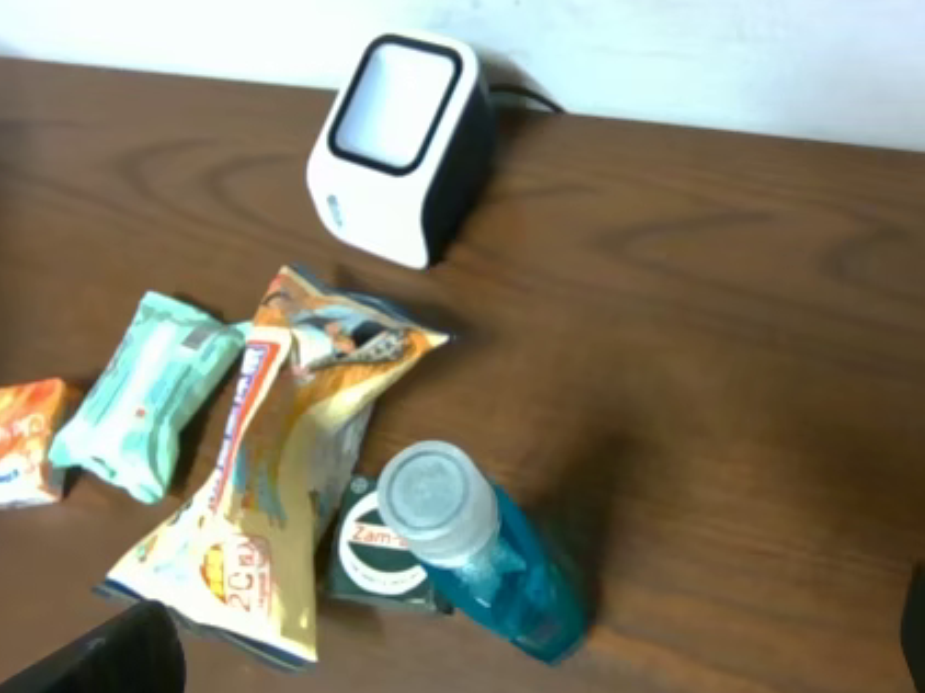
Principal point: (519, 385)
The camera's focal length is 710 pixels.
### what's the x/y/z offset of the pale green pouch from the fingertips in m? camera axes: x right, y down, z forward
(-0.227, -0.004, 0.308)

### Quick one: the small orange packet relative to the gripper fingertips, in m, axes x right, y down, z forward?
(-0.295, 0.020, 0.315)

